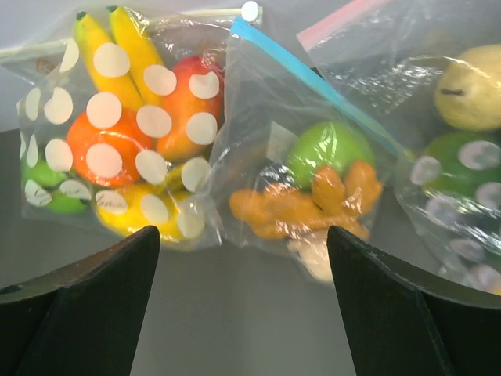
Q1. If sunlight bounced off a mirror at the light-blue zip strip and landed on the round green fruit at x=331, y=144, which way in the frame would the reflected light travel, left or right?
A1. Right

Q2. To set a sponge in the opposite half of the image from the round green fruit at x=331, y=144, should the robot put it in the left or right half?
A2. Left

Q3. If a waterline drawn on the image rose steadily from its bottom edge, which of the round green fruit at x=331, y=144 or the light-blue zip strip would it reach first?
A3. The round green fruit

